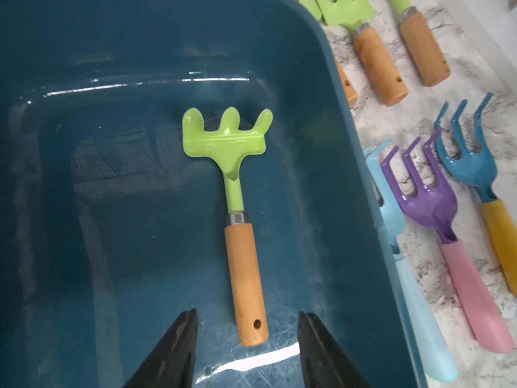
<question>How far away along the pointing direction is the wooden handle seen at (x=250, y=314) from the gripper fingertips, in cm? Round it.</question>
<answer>4 cm</answer>
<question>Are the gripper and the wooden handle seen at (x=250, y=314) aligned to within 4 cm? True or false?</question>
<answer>false</answer>
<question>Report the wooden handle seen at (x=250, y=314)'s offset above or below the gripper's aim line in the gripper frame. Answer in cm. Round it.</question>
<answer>5 cm down</answer>
